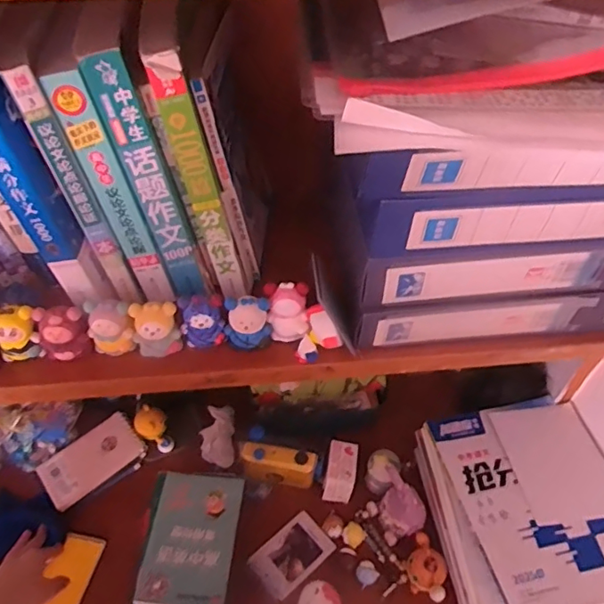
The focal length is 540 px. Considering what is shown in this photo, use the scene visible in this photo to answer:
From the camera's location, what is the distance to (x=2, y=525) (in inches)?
27.76

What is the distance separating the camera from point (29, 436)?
0.742 meters

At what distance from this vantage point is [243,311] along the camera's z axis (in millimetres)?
453

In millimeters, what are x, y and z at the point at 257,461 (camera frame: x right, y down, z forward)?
(-60, 215, 721)

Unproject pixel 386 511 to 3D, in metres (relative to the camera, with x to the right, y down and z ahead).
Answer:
(0.111, 0.276, 0.708)

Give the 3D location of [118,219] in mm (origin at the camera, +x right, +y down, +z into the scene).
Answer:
(-150, -67, 440)

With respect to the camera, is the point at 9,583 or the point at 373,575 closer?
the point at 9,583

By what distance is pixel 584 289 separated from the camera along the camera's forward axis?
44.7cm

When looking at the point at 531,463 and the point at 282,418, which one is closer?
the point at 531,463

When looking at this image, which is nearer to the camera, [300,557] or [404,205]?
[404,205]

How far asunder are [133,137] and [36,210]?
95mm

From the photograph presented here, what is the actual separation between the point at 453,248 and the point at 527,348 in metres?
0.158

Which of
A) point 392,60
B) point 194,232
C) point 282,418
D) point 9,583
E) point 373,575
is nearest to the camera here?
point 392,60

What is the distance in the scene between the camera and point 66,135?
376mm

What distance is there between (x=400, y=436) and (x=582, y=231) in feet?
1.543

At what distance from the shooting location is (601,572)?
1.920 ft

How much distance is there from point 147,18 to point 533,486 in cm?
64.8

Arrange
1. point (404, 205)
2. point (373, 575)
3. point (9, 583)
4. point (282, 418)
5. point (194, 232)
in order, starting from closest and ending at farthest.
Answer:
1. point (404, 205)
2. point (194, 232)
3. point (9, 583)
4. point (373, 575)
5. point (282, 418)

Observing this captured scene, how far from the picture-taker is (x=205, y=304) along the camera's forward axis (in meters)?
0.456

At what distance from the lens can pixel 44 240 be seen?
42.3 cm

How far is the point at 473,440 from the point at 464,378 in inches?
4.00

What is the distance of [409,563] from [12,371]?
0.506 metres

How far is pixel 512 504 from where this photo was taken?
65.0 centimetres
